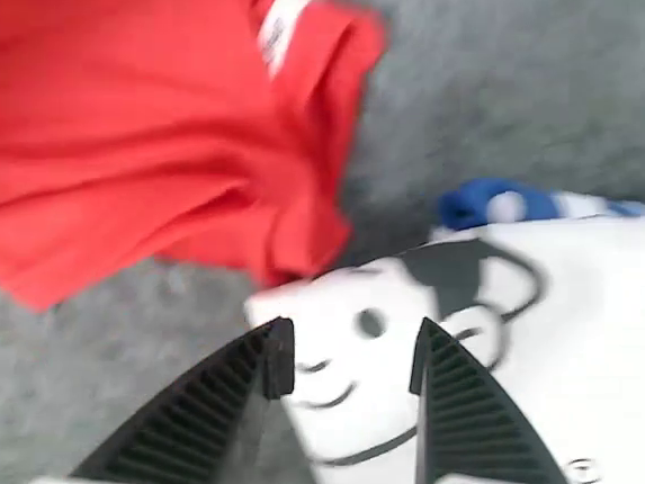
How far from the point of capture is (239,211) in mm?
189

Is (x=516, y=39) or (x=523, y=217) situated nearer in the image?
(x=523, y=217)

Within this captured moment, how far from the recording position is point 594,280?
14.6 cm

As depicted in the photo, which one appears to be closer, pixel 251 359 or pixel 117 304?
pixel 251 359

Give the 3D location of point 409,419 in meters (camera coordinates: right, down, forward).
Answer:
(0.028, 0.058, 0.166)

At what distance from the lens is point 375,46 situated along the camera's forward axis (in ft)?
0.608

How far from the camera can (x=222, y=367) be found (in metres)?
0.107

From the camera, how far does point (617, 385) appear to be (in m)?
0.149

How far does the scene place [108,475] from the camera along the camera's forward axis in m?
0.076

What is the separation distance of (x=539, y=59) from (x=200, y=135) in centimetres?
13.5

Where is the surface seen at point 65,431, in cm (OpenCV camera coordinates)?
(-11.2, 8.3, 22.2)

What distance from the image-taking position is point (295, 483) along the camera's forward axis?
23.9 cm

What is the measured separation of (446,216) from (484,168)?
0.050m

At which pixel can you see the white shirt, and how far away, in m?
(542,319), 0.149 m

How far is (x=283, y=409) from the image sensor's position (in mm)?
229

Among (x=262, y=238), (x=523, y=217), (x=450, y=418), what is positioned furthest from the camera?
(x=262, y=238)

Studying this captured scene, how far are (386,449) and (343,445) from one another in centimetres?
1.5

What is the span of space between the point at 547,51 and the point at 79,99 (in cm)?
17.8
